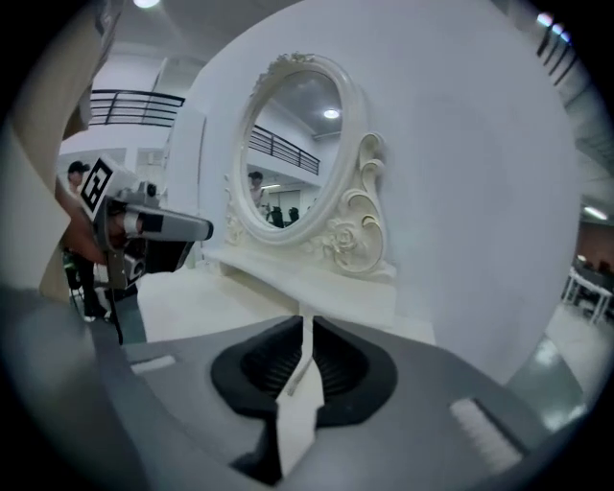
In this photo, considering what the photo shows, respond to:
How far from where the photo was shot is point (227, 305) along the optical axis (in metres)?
0.359

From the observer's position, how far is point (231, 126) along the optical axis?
600mm

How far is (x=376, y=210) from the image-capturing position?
0.284 m

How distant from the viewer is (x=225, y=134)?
2.105ft

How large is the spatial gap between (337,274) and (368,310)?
14.7 cm

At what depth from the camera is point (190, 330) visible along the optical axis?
9.76 inches

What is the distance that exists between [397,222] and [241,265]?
1.422 feet

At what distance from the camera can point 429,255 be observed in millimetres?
263

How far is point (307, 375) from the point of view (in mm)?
188

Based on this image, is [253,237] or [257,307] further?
[253,237]

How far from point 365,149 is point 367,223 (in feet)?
0.533

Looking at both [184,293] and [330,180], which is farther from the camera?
[184,293]

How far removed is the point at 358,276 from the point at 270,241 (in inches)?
11.49

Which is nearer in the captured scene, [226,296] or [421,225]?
[421,225]

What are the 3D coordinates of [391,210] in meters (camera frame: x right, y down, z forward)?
(0.190, -0.078, 0.296)

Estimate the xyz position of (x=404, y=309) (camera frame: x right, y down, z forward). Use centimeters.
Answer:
(24.5, 16.3, 31.0)

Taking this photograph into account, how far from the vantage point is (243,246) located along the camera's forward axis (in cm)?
58.9

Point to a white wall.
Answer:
(480, 193)
